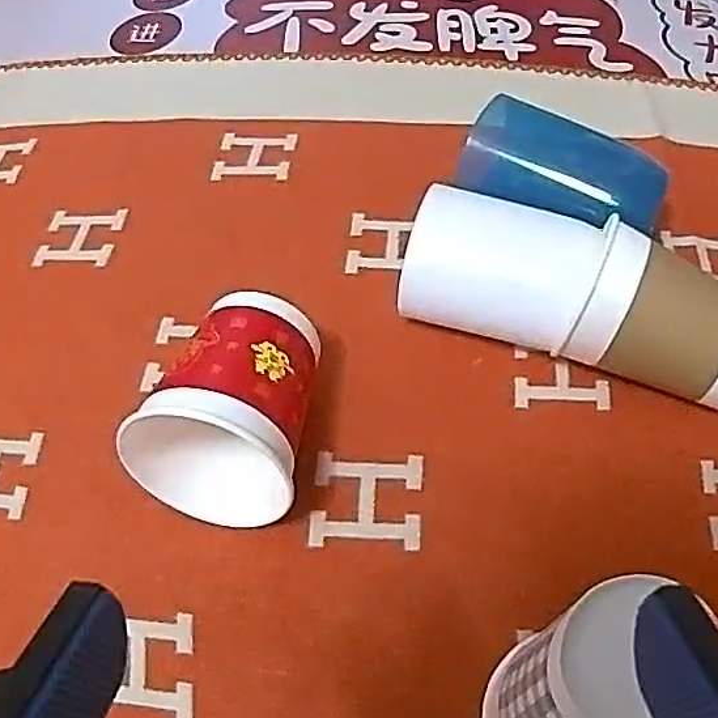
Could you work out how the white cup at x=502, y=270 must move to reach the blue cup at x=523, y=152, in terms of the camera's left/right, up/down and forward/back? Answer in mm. 19 millimetres right, 68 millimetres up, 44 millimetres forward
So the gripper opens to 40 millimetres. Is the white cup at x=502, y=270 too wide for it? yes
